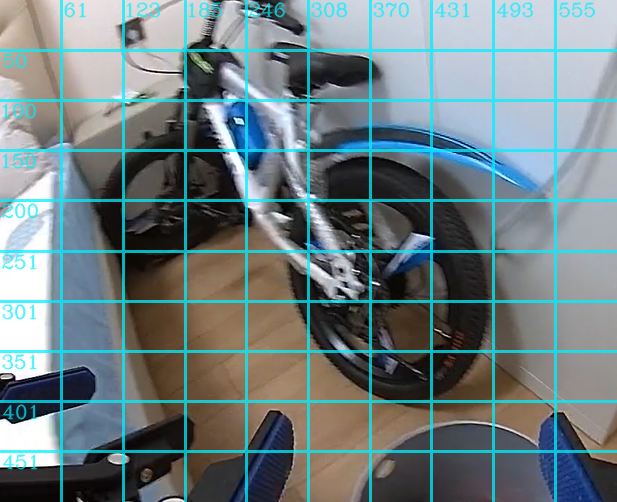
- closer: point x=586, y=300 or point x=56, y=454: Point x=56, y=454
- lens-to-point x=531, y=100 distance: 46.6 cm
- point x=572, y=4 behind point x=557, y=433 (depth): 26.5 cm
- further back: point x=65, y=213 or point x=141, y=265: Point x=141, y=265
